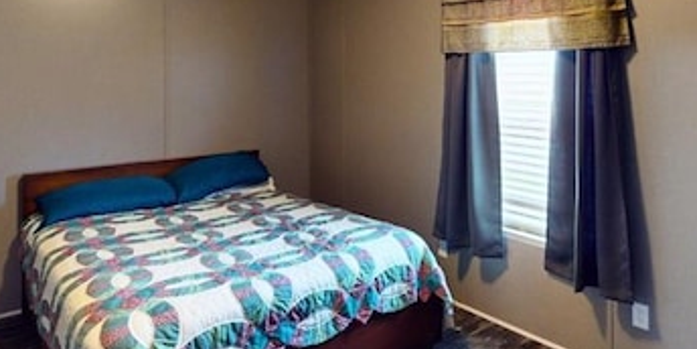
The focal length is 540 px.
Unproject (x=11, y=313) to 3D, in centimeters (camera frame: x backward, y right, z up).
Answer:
(-366, -203, -85)

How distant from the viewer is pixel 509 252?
3.07 metres

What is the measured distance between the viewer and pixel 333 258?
248 centimetres

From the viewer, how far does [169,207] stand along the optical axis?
3.72 metres

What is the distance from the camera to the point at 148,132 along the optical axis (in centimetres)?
398

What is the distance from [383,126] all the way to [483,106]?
3.26ft

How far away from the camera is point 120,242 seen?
2907mm

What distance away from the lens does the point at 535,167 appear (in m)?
2.92

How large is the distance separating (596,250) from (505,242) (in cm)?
69

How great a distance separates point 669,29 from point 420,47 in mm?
1641

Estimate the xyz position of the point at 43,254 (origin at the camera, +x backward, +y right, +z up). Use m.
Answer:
(-2.91, -1.47, -0.39)

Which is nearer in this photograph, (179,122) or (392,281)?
(392,281)

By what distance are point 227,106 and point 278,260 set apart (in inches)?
83.6

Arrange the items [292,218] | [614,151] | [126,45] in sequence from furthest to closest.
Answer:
[126,45] > [292,218] > [614,151]

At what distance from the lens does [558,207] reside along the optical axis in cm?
263

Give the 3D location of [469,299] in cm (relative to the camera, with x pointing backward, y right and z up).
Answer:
(-339, 79, -80)

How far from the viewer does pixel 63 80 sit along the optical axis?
12.0 feet

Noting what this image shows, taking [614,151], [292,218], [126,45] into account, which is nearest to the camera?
[614,151]

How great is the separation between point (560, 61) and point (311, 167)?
2.64 metres

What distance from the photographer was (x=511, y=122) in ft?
9.97

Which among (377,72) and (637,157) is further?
(377,72)

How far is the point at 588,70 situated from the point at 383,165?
5.93 ft

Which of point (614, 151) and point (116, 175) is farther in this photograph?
point (116, 175)
